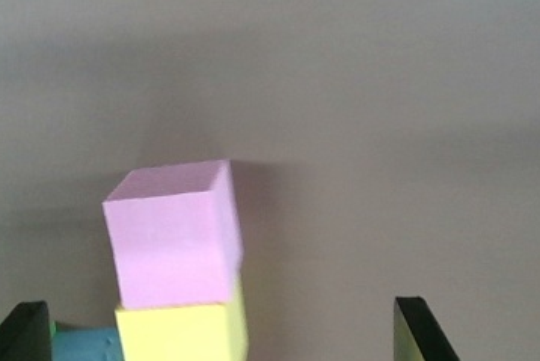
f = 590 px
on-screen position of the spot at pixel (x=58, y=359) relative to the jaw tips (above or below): Below.
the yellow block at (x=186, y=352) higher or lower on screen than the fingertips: Lower.
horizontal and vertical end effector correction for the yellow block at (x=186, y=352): Left by 1.2 inches / down by 3.9 inches.
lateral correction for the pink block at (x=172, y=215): Left.
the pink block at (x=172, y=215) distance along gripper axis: 5.7 inches.
